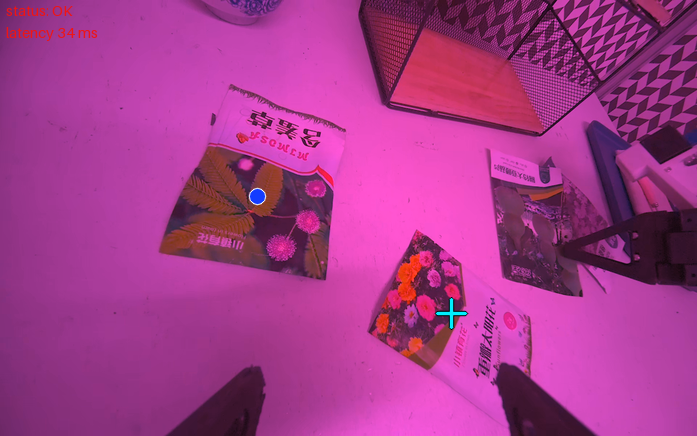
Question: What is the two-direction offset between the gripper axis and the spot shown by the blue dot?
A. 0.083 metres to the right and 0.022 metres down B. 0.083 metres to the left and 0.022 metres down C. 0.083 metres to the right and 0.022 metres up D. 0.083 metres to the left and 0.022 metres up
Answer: D.

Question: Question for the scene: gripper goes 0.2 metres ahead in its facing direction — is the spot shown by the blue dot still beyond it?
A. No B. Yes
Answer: A.

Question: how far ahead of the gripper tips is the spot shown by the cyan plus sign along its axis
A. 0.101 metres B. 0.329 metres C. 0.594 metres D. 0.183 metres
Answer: A.

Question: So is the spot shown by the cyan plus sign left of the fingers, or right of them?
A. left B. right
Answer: B.

